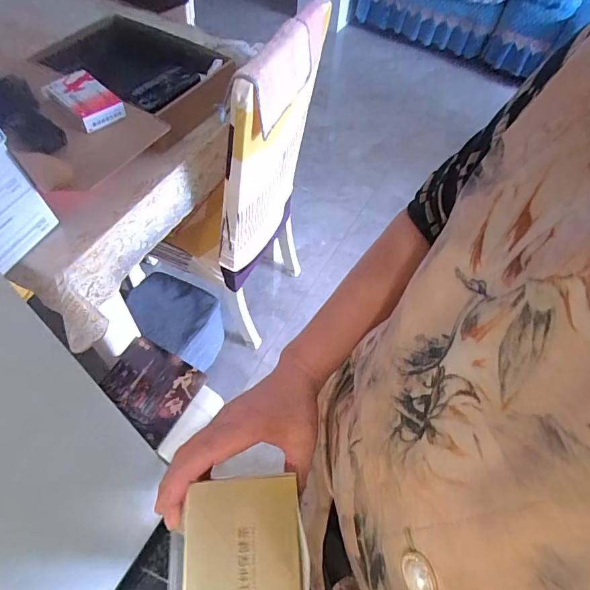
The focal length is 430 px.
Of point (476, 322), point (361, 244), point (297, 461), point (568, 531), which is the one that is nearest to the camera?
point (568, 531)

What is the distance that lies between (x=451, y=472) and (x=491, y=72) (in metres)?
2.85

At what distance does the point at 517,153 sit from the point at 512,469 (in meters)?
0.14

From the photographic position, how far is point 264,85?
2.371 ft

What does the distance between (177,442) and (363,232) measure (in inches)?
45.36

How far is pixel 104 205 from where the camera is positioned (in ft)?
2.42

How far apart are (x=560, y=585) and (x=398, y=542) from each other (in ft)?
0.26

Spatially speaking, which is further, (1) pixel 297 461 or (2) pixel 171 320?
(2) pixel 171 320

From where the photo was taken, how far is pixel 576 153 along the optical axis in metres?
0.18

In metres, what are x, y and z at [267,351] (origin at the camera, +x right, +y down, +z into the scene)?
(-0.094, 0.194, 1.493)

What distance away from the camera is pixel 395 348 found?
24.4 centimetres

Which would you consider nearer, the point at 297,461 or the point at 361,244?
the point at 297,461

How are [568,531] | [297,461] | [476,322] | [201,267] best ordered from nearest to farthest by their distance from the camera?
1. [568,531]
2. [476,322]
3. [297,461]
4. [201,267]

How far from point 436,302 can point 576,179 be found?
8.2cm

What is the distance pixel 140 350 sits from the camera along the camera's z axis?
0.99 m

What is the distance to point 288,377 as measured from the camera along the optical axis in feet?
1.22

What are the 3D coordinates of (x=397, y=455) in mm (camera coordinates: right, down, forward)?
(53, 83, 223)

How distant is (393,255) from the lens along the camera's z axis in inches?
16.32

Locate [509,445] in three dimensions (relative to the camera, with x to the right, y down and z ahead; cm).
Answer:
(8.8, 6.2, 17.7)

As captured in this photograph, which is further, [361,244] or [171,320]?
[361,244]

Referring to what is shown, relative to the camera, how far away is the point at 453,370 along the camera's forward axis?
0.20m

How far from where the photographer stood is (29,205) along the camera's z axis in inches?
27.68
